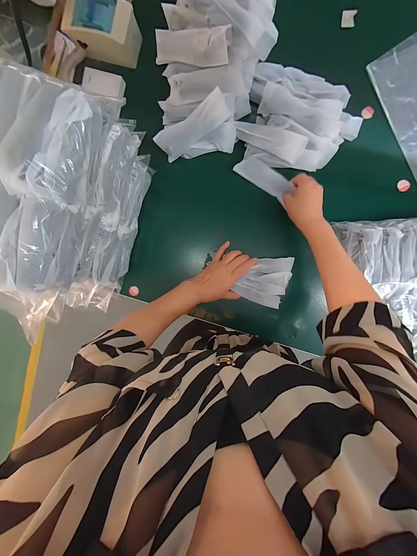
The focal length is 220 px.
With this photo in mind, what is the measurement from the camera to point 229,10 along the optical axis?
0.356 m

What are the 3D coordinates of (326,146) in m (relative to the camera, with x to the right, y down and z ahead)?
(0.240, -0.269, 0.447)

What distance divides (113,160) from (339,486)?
441 mm

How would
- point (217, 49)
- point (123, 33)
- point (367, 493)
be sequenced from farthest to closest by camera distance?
point (123, 33), point (217, 49), point (367, 493)

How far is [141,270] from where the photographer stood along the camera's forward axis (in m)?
0.609

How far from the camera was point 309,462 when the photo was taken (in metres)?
0.175

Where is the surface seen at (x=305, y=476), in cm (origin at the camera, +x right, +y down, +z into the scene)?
(7.3, 15.0, 16.8)

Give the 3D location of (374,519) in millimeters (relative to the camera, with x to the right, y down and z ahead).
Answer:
(109, 159, 147)

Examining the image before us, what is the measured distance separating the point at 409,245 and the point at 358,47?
42.8cm

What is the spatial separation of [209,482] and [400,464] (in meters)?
0.153

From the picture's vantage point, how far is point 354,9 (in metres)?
0.441

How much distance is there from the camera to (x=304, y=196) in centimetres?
41.3

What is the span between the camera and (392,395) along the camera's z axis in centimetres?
21.8

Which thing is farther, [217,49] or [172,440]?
[217,49]

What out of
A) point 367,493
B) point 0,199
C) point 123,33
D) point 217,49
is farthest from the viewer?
point 123,33

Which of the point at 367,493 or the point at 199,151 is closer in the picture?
the point at 367,493

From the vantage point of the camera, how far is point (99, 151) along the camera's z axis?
0.947 feet

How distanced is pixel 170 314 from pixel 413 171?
23.30 inches

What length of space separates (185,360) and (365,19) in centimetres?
73.0

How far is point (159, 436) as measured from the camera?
194mm

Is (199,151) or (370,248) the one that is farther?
(199,151)

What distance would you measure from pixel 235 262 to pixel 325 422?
315 mm

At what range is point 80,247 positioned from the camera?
1.108ft
